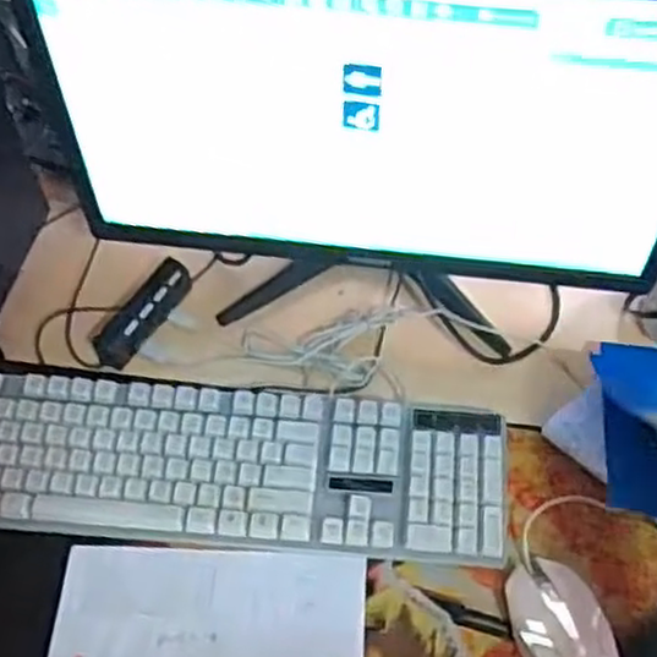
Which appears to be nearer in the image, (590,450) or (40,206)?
(590,450)

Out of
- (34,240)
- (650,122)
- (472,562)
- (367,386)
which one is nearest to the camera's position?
(650,122)

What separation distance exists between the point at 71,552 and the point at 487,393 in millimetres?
352

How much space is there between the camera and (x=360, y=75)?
57.7 cm

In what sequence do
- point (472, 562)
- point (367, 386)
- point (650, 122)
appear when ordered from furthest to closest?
point (367, 386) > point (472, 562) > point (650, 122)

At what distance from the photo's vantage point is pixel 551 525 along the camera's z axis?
677mm

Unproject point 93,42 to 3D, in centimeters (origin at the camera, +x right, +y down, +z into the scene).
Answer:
(-15.5, -19.0, 58.7)

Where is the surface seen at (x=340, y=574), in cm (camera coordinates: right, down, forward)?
(0.9, 18.2, 65.4)

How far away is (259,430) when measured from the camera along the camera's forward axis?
703mm

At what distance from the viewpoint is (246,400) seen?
717 mm

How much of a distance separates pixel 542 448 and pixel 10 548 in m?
0.418

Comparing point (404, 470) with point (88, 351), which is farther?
point (88, 351)

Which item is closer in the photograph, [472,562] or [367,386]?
[472,562]

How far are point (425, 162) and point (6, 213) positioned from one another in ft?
1.240

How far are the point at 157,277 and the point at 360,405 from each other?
21.8 centimetres

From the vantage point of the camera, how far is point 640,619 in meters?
0.645

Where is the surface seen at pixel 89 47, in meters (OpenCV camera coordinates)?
(-0.159, -0.188, 0.591)

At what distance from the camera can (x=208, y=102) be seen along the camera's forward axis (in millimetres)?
624

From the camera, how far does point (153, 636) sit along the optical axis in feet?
2.098

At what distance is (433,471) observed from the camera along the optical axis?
68.1 cm

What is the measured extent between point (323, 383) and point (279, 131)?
222mm

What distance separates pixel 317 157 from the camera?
2.092 ft

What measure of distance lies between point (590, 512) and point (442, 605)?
0.455 ft
